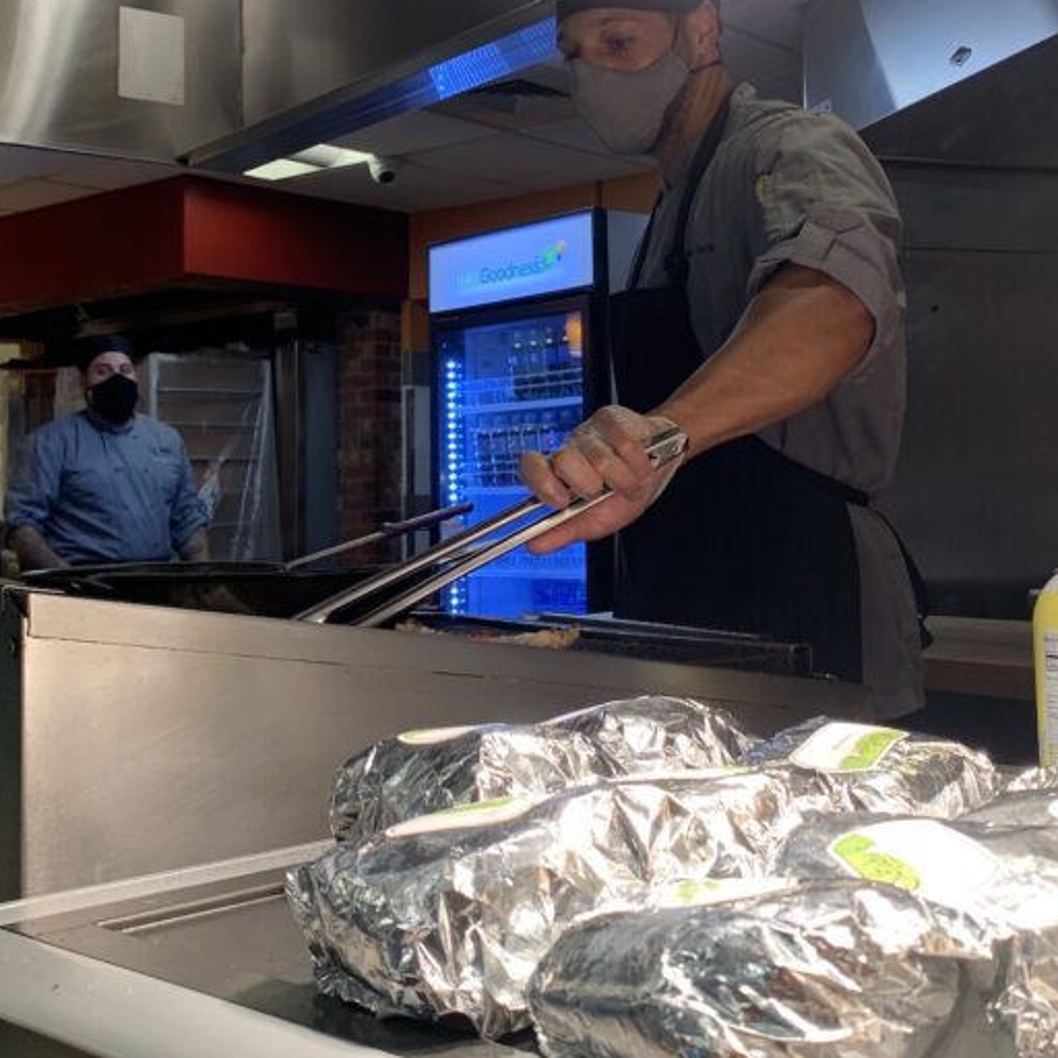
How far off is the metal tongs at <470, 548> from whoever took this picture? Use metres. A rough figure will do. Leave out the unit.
1.4
